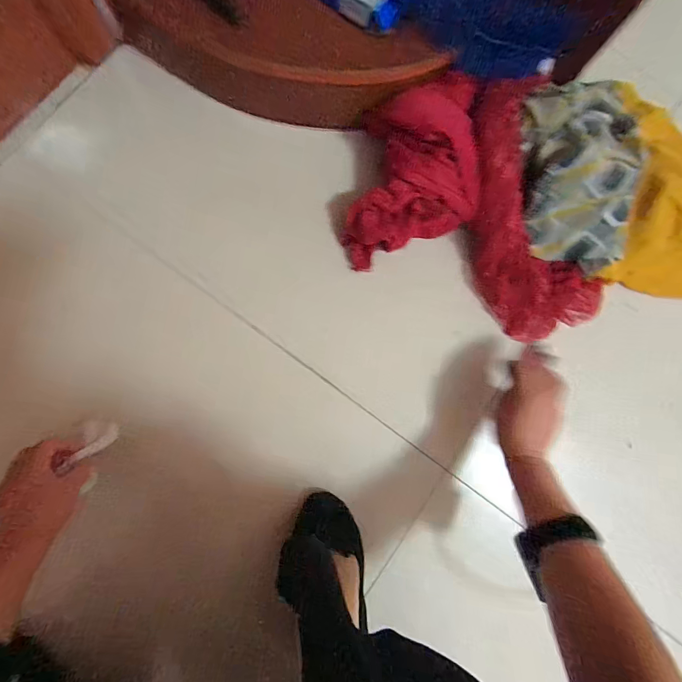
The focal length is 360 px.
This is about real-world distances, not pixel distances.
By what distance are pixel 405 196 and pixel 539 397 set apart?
326 mm

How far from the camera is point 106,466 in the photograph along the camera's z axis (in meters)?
0.470

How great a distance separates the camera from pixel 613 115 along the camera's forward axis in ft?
1.784

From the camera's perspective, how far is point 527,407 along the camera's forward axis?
0.471 metres

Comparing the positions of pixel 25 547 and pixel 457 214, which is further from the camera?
pixel 457 214

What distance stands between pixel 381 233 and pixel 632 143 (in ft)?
1.329

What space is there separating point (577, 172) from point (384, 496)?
0.560m

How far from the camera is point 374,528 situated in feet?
1.786

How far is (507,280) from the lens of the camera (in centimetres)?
55.4

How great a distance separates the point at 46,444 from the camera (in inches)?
16.62

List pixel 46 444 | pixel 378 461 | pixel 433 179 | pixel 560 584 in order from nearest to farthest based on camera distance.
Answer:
pixel 560 584
pixel 46 444
pixel 433 179
pixel 378 461

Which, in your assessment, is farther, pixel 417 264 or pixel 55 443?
pixel 417 264

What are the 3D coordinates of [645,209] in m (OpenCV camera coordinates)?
(0.456, -0.197, 0.546)

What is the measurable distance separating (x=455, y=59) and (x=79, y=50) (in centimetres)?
56.2

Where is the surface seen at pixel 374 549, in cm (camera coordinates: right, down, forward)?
(4.8, 30.4, 53.2)

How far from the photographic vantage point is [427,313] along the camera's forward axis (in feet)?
1.961

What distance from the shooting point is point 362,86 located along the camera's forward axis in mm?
538

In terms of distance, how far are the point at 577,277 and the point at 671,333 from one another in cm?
24.4

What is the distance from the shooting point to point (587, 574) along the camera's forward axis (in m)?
0.344

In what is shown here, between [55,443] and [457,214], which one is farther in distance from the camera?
[457,214]

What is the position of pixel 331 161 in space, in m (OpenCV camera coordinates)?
(-0.016, -0.295, 0.599)

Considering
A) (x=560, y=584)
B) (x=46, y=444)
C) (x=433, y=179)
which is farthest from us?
(x=433, y=179)

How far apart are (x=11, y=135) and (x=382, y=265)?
1.966 feet
